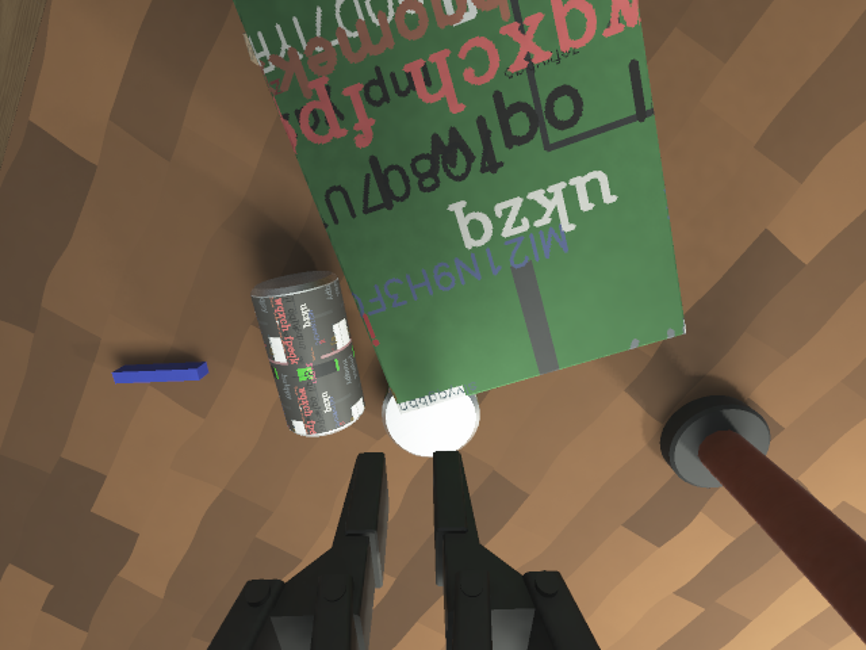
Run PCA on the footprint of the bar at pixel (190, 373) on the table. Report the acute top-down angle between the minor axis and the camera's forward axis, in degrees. 3
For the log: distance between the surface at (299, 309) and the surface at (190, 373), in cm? 14.9
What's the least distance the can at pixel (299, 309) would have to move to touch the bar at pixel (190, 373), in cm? 8.0
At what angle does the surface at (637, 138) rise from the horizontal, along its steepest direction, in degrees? 0
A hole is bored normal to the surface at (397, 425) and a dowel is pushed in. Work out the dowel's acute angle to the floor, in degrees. 90
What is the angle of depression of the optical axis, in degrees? 71
